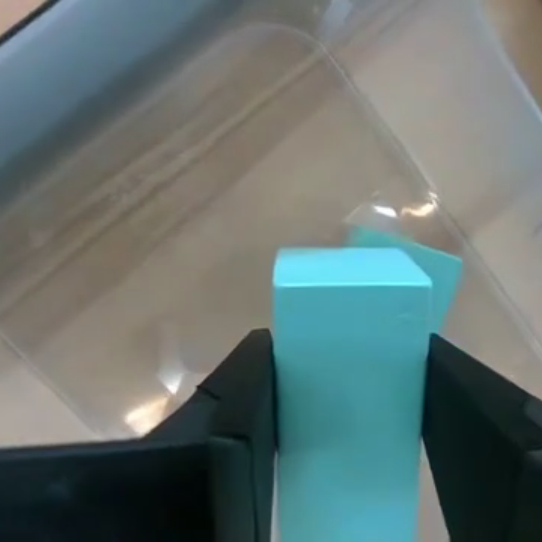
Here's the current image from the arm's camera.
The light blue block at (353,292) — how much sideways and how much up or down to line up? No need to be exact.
left: 0.00m; up: 0.02m
